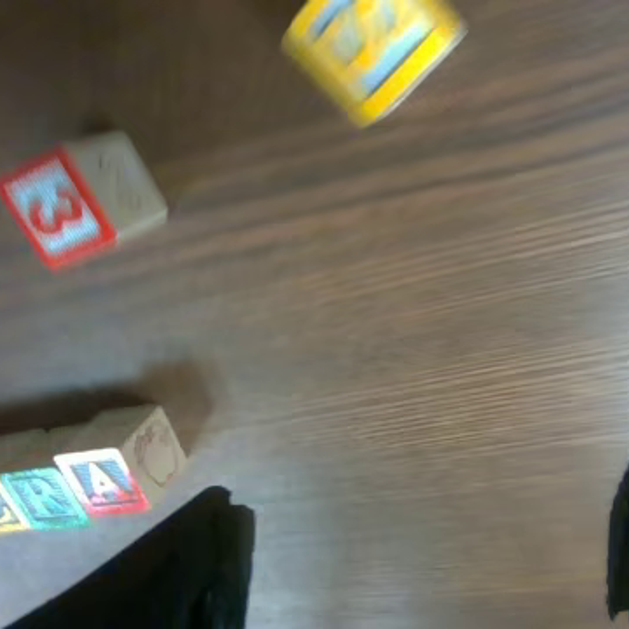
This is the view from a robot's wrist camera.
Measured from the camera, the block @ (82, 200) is 16.6 centimeters away.
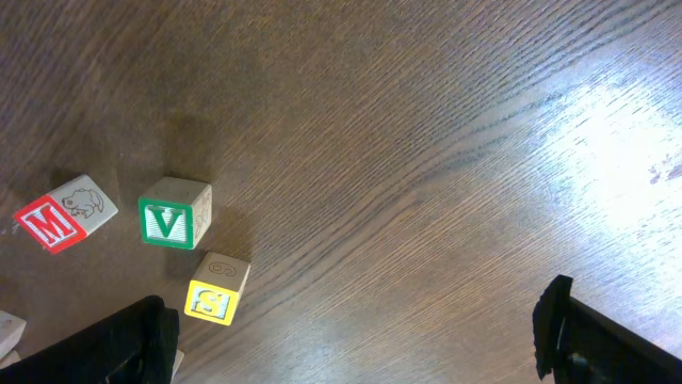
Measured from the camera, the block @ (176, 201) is 19.0 centimeters away.
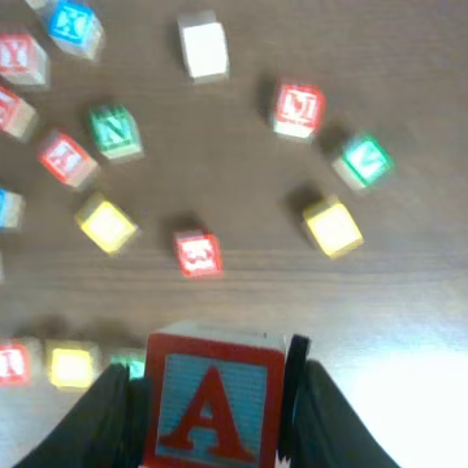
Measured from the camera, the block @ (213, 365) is 8.2 centimeters away.
